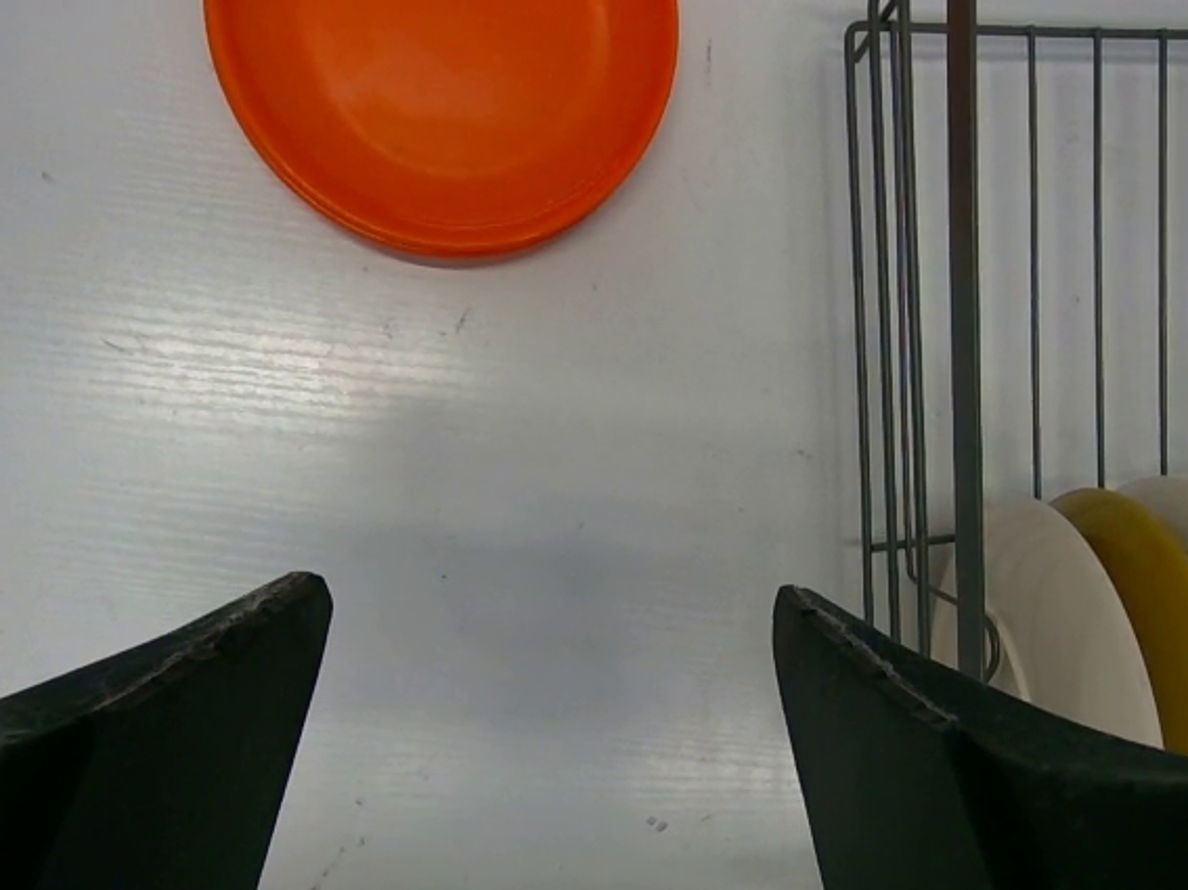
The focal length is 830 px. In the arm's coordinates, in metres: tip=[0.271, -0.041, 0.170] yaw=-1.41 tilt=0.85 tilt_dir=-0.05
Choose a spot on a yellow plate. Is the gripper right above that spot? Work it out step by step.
Yellow plate: pixel (1180, 631)
Spot straight below the gripper: (467, 530)
Gap right in the picture ~ 0.185 m
Gap up in the picture ~ -0.021 m
Picture right, in the arm's axes = (cos(yaw), sin(yaw)) = (cos(-1.41), sin(-1.41)) = (0.160, -0.987)
Picture up, in the arm's axes = (-sin(yaw), cos(yaw)) = (0.987, 0.160)
Move = gap right * picture right + gap up * picture up = 0.185 * (0.160, -0.987) + (-0.021) * (0.987, 0.160) = (0.009, -0.186) m
Goal = tip + move = (0.271, -0.041) + (0.009, -0.186) = (0.280, -0.227) m
Distance to move = sqrt(0.009**2 + (-0.186)**2) = 0.186 m
Lined up (within 0.02 m)? 0.186 >= 0.02, so no
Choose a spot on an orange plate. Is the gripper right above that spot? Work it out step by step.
Orange plate: pixel (445, 124)
Spot straight below the gripper: (467, 530)
Gap right in the picture ~ -0.009 m
Gap up in the picture ~ 0.141 m
Picture right, in the arm's axes = (cos(yaw), sin(yaw)) = (cos(-1.41), sin(-1.41)) = (0.160, -0.987)
Picture up, in the arm's axes = (-sin(yaw), cos(yaw)) = (0.987, 0.160)
Move = gap right * picture right + gap up * picture up = -0.009 * (0.160, -0.987) + 0.141 * (0.987, 0.160) = (0.138, 0.031) m
Goal = tip + move = (0.271, -0.041) + (0.138, 0.031) = (0.409, -0.010) m
Distance to move = sqrt(0.138**2 + 0.031**2) = 0.141 m
Lined up (within 0.02 m)? 0.141 >= 0.02, so no
